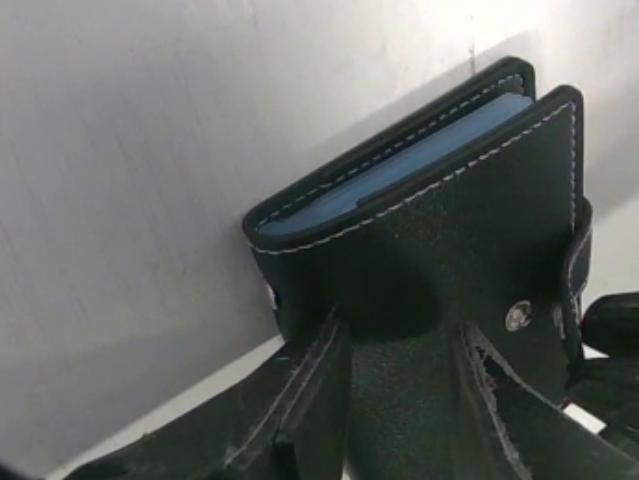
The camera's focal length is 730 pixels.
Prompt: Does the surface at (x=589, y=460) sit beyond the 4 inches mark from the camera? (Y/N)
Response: N

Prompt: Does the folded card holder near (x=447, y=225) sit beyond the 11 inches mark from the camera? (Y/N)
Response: N

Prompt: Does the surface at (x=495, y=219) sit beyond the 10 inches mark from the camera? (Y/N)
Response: N

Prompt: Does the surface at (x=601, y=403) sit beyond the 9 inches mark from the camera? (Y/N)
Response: N

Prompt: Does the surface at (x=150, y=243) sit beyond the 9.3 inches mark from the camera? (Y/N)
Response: N

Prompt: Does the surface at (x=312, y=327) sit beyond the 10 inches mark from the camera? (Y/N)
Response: N

